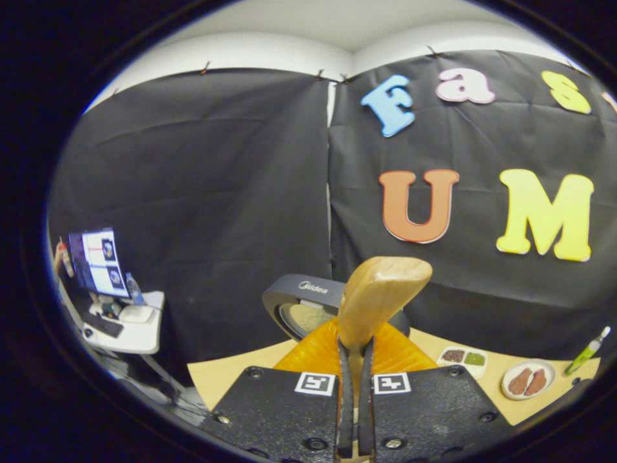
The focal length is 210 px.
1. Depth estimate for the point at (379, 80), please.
70.4 cm
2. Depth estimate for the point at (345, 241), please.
96.3 cm
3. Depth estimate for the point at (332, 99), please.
92.7 cm
